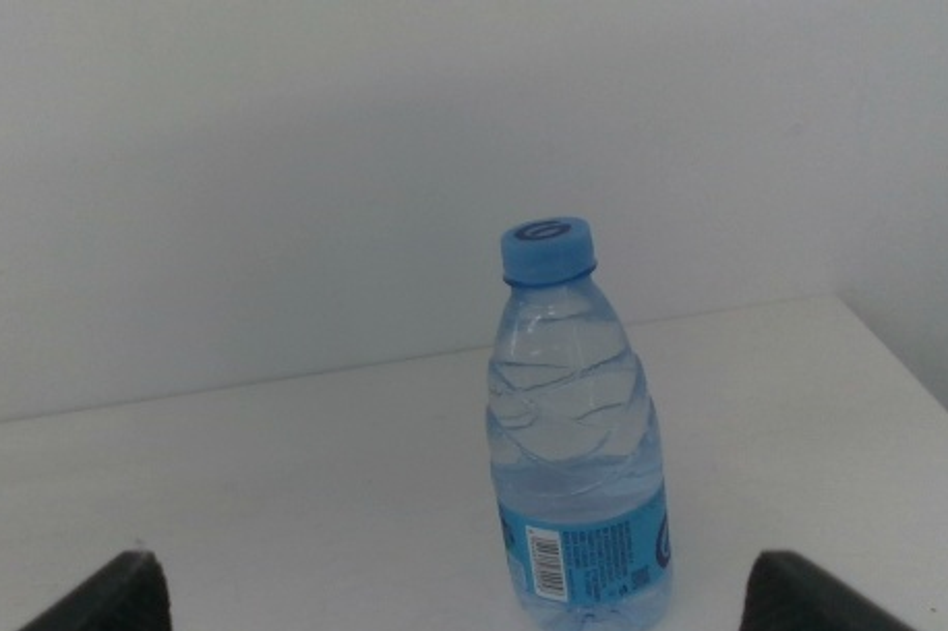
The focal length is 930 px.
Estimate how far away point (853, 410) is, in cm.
49.2
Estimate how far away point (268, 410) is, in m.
0.607
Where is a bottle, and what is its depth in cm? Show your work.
Location: (574, 425)
Endpoints: (490, 439), (657, 423)
Span in pixels = √((657 − 490)² + (439 − 423)²) = 168 px
Physical span ≈ 6.1 cm
Distance = focal length × physical span ÷ span in pixels = 930 × 6.1 ÷ 168 = 33.8 cm
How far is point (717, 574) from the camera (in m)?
0.395
